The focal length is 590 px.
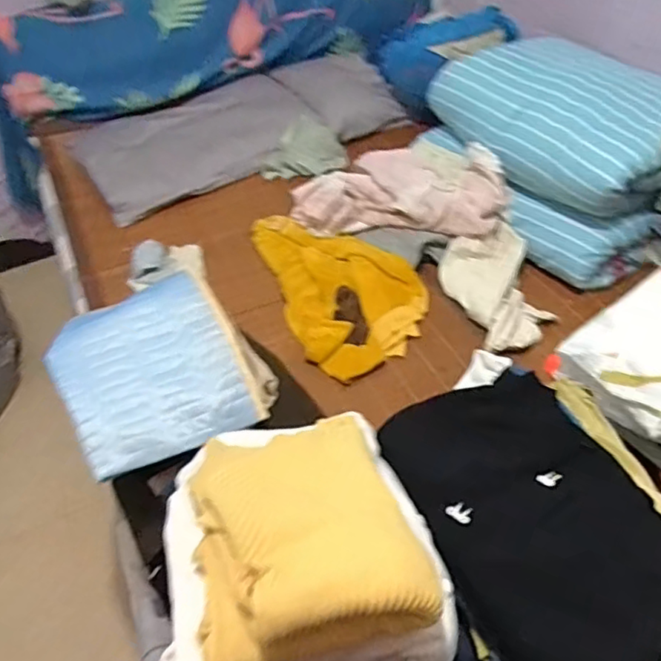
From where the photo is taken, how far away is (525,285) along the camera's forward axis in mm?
1357

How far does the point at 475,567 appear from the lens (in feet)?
1.890

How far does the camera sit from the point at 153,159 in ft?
5.670

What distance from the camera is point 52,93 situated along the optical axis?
1.755m

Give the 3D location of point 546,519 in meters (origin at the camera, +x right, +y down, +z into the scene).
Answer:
(0.208, 0.183, 0.569)

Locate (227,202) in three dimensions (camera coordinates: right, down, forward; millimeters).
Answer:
(-296, -365, 1687)

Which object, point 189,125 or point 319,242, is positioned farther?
point 189,125

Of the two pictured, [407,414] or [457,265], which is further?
[457,265]

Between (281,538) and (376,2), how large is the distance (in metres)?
2.097

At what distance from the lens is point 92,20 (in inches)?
67.80

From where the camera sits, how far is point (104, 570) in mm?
1393

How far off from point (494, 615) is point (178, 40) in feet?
6.213

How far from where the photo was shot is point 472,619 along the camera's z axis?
562 mm

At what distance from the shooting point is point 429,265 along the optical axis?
1.418 m

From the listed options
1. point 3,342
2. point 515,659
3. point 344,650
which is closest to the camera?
point 344,650

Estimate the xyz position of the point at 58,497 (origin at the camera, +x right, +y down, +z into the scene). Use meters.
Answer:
(-0.711, 0.436, 1.513)

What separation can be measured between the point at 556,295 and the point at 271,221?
73.7cm

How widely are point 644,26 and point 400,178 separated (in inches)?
29.55

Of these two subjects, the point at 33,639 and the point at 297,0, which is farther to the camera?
the point at 297,0

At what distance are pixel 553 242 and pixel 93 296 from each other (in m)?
1.062

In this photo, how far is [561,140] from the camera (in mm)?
1283

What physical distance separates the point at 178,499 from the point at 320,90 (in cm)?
162.0

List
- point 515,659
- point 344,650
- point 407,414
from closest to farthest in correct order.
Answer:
point 344,650 < point 515,659 < point 407,414
